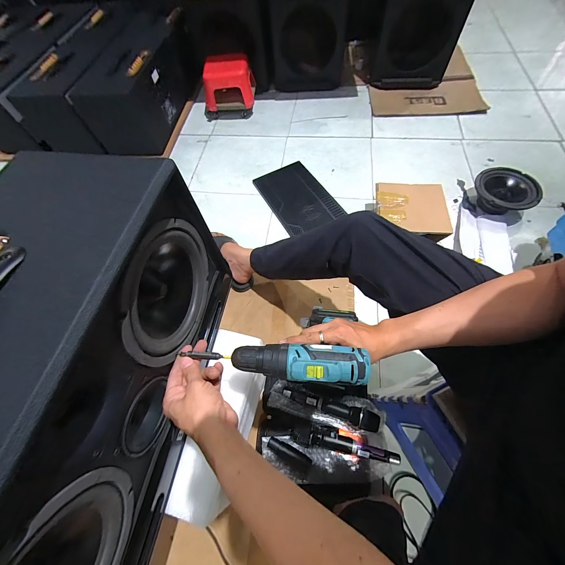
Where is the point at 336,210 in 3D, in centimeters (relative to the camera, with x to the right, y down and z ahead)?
(21.6, -28.7, 103.3)

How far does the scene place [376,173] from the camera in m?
1.16

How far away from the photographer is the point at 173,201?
34.6 cm

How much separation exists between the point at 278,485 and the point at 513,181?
1.27 metres

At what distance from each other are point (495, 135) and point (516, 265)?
0.75 metres

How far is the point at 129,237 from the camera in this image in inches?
10.49

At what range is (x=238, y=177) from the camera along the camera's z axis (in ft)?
3.89

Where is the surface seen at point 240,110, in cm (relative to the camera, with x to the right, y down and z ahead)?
(-22.3, -91.3, 137.8)

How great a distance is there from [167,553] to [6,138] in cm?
188.9

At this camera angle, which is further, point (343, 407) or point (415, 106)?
point (415, 106)

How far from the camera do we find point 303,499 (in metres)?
0.27

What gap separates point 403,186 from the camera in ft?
3.14

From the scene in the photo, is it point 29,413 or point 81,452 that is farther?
point 81,452

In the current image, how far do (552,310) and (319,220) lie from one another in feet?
2.53

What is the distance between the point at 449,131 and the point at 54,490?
172.1 cm

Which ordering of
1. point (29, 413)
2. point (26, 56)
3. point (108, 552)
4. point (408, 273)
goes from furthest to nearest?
point (26, 56)
point (408, 273)
point (108, 552)
point (29, 413)

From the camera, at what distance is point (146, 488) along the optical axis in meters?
0.36

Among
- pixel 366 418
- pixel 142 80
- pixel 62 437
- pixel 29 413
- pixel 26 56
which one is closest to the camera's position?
pixel 29 413

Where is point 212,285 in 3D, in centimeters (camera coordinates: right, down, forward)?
(-13.7, 0.6, 50.9)

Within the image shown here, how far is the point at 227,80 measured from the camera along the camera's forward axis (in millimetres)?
1276

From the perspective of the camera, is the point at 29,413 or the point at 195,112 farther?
the point at 195,112

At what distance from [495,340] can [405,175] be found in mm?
1006

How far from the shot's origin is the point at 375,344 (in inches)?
15.64
